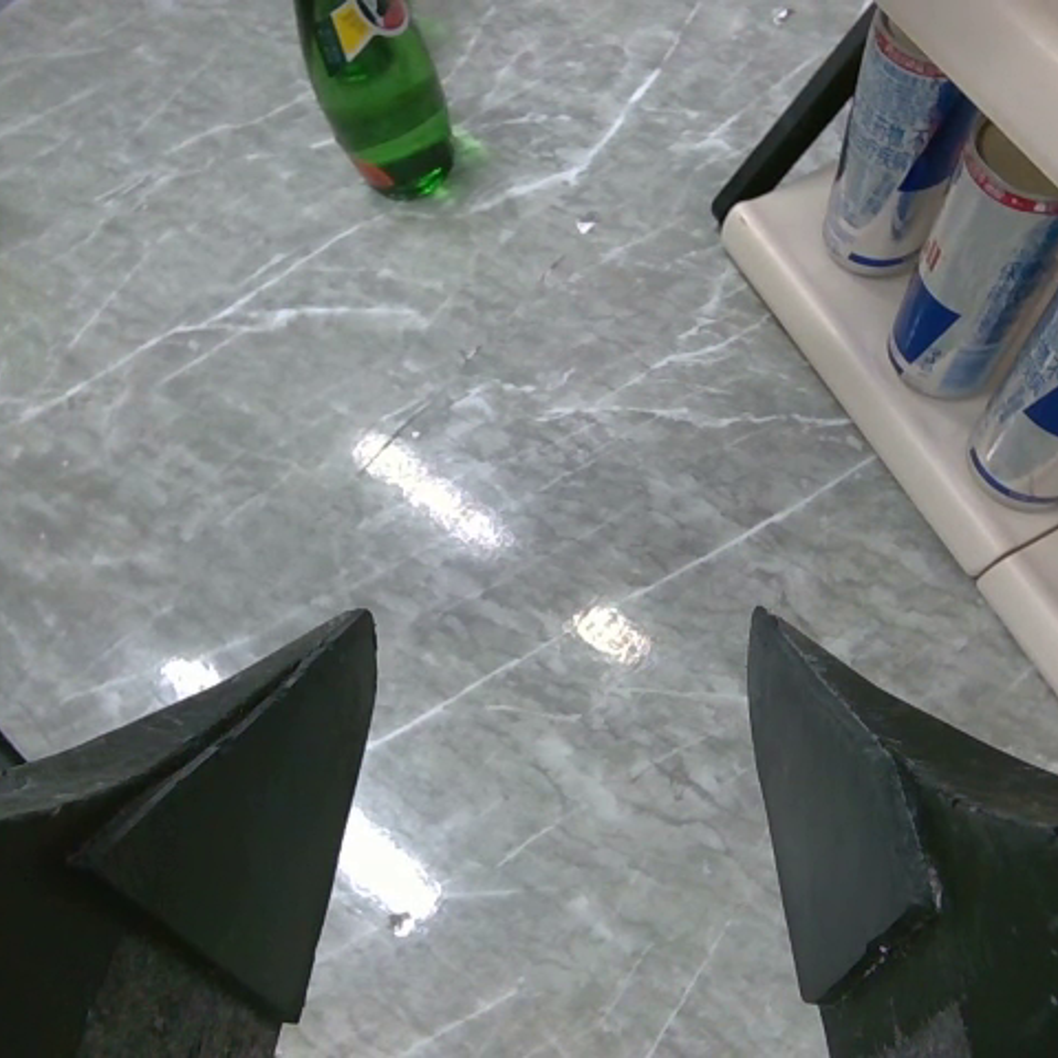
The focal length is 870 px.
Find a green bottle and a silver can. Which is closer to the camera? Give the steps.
Green bottle: at (373, 71), depth ≈ 44.8 cm
Silver can: at (911, 115), depth ≈ 34.9 cm
Comparison: 34.9 < 44.8
Closer to the camera: silver can
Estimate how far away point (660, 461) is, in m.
0.449
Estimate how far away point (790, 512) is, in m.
0.430
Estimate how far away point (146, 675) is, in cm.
44.2
